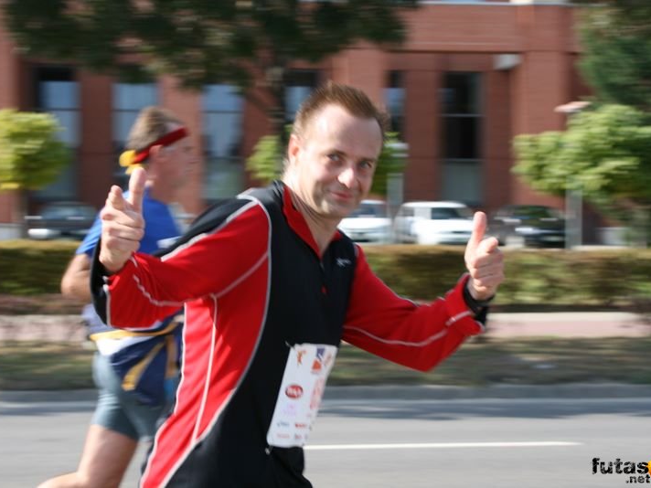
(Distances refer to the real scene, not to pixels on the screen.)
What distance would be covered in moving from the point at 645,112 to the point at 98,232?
2782 cm

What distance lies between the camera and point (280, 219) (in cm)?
236

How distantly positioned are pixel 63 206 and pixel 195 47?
76.1ft

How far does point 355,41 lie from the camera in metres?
12.1

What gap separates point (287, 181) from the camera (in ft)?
8.28

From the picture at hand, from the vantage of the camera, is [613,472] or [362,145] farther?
[613,472]

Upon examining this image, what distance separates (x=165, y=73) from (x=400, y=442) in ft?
20.6

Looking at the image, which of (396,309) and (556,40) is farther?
(556,40)

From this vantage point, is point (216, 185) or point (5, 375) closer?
point (5, 375)

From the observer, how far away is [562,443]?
25.2 ft

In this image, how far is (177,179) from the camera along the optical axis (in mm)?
4109

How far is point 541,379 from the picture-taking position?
10.5 metres

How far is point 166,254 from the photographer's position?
87.4 inches

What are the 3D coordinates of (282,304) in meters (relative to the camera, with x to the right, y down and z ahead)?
(-0.10, 0.14, 2.33)

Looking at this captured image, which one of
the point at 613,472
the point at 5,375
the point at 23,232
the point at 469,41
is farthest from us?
the point at 469,41

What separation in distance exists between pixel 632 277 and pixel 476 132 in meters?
28.1

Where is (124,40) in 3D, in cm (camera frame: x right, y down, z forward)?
(-234, -237, 1197)

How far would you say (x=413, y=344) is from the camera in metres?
2.74

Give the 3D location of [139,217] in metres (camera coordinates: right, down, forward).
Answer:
(-0.37, -0.05, 2.06)

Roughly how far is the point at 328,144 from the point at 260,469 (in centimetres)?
76

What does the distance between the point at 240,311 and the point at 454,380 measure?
27.1ft

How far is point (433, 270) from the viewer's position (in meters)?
15.0

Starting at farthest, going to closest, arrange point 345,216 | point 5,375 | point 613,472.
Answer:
point 5,375 > point 613,472 > point 345,216
